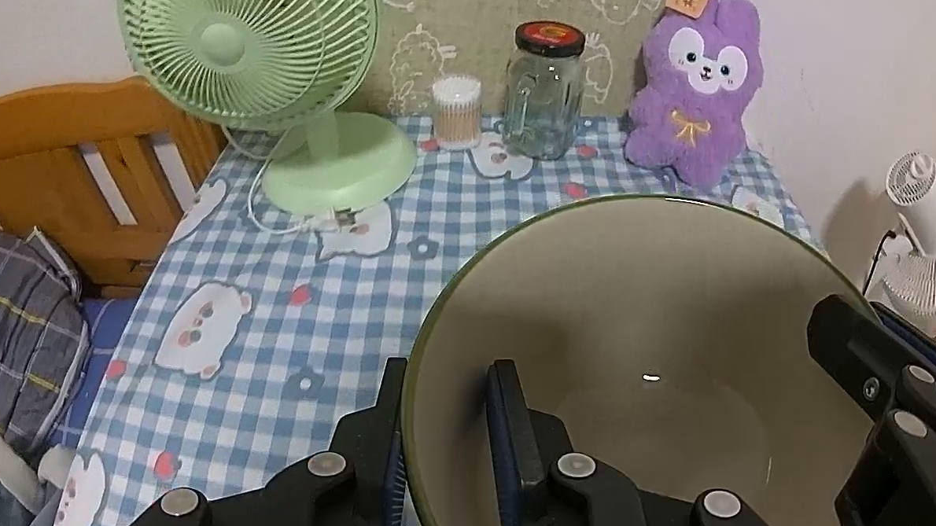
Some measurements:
1. If a scanner bar swept this photo starting at its right side, which would it pass over sooner, the purple plush rabbit or the green fan?
The purple plush rabbit.
2. If I flick the green fan sideways toward whichever left-or-right border of the image is farthest, does it go left or right?
Right.
